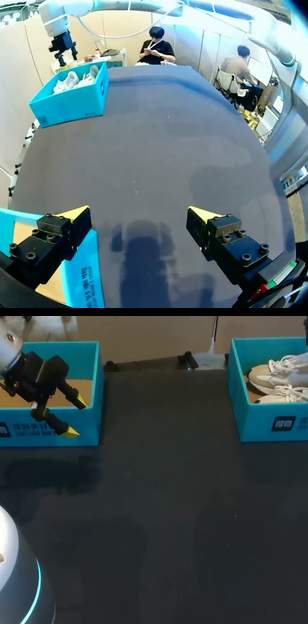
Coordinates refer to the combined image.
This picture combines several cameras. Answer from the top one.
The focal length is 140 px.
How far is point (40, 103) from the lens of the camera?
0.35 m

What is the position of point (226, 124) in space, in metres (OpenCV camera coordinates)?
(0.305, -0.121, 0.500)

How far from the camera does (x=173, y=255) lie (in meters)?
0.23

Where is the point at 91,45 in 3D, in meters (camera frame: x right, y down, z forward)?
(-1.050, -1.973, 1.667)

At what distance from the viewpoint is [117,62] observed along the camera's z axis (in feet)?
5.93

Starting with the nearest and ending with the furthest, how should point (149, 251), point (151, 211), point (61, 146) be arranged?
1. point (149, 251)
2. point (151, 211)
3. point (61, 146)

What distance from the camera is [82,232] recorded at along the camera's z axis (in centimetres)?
8.1

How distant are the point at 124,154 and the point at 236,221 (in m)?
0.35

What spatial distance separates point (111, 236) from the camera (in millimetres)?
247

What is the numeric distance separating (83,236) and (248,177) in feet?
1.49

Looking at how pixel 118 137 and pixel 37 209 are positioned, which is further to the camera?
pixel 118 137

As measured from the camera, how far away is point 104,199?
298mm

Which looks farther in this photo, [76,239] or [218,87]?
[218,87]

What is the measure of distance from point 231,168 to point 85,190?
42.4cm

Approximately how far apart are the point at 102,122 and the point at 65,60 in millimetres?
2450

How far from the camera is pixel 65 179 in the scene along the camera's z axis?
31.9cm

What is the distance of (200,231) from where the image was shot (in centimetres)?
8.3
